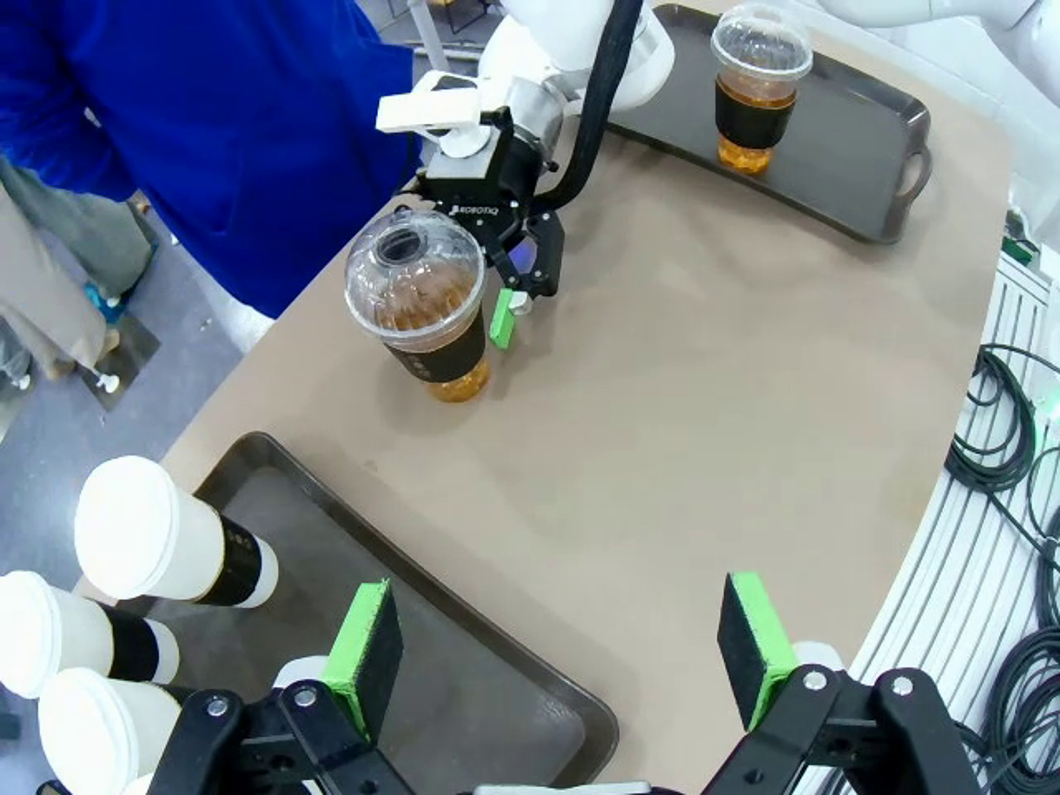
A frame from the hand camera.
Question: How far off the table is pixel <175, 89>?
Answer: roughly 7.2 in

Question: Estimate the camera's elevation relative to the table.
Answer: roughly 17.7 in

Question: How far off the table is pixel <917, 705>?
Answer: roughly 13.8 in

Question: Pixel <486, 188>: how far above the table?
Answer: roughly 5.3 in

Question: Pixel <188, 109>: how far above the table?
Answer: roughly 6.0 in

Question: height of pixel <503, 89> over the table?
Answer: roughly 6.4 in

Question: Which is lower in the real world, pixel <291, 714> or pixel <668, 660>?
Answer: pixel <668, 660>

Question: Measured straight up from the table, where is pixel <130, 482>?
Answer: roughly 6.7 in

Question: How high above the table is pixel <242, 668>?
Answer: roughly 0.0 in

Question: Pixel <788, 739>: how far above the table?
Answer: roughly 13.9 in

